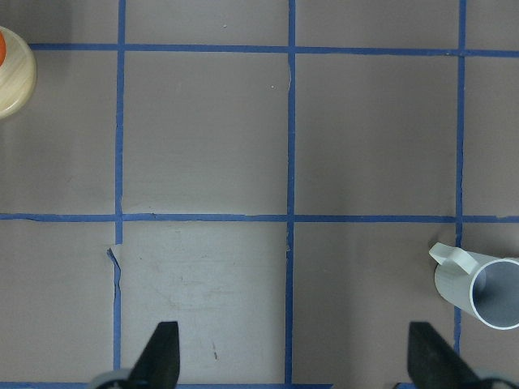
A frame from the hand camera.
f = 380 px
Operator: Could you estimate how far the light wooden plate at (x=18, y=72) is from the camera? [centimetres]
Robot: About 49.7 centimeters.
